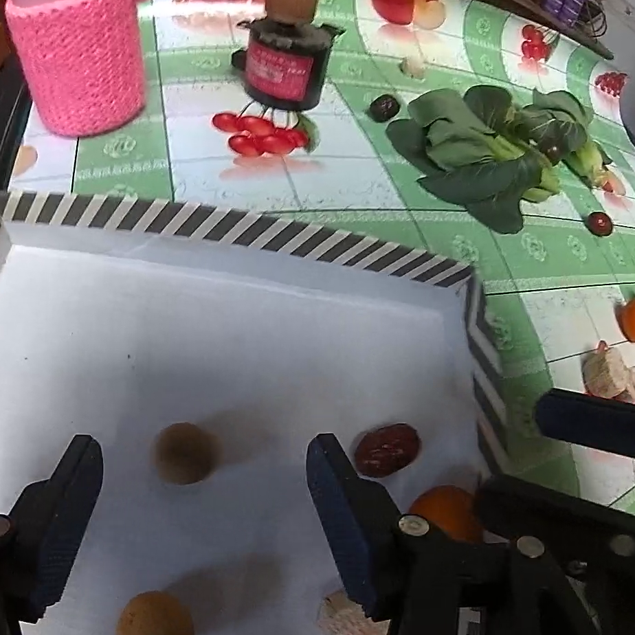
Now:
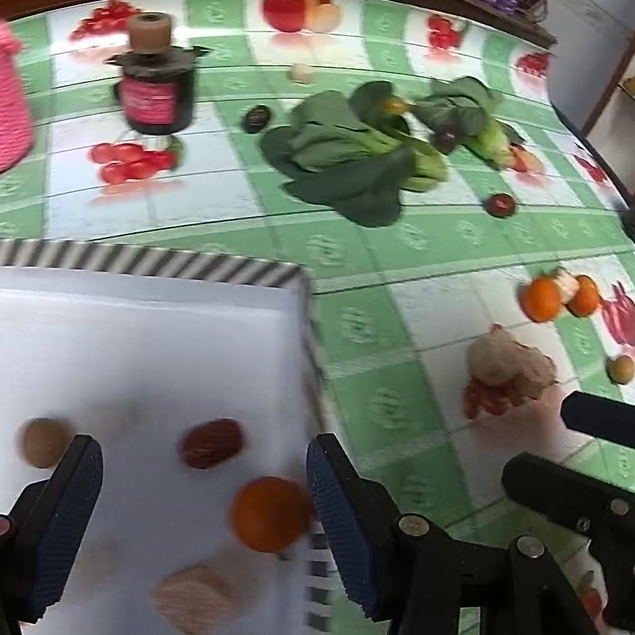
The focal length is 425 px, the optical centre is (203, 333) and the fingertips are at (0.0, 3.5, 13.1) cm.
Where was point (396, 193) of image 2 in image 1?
[518, 201]
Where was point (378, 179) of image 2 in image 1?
[508, 185]
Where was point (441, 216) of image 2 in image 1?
[554, 229]
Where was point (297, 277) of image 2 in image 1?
[466, 277]
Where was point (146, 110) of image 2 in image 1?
[279, 83]
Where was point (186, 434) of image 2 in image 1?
[357, 440]
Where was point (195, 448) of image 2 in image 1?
[366, 455]
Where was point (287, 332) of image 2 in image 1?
[455, 335]
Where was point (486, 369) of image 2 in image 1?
[598, 384]
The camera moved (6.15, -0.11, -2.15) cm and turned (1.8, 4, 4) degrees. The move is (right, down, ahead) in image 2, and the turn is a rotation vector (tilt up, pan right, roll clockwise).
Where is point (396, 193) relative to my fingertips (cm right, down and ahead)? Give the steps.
Match in image 1: (518, 201)
Lens distortion: too large to triangulate
Depth by eye ~ 26.7 cm
Right of the camera ~ 13.6 cm
Down from the camera ~ -9.9 cm
Offset = (right, down, depth) - fingertips = (13.6, -9.9, 26.7) - (0.0, 3.5, 13.1) = (13.6, -13.4, 13.6) cm
Is that point where the fingertips would close? no
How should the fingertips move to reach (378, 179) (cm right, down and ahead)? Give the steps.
Match in image 1: (508, 185)
Lens distortion: too large to triangulate
Depth by eye ~ 24.9 cm
Right of the camera ~ 11.5 cm
Down from the camera ~ -10.1 cm
Offset = (right, down, depth) - fingertips = (11.5, -10.1, 24.9) - (0.0, 3.5, 13.1) = (11.5, -13.6, 11.8) cm
Is that point where the fingertips would close? no
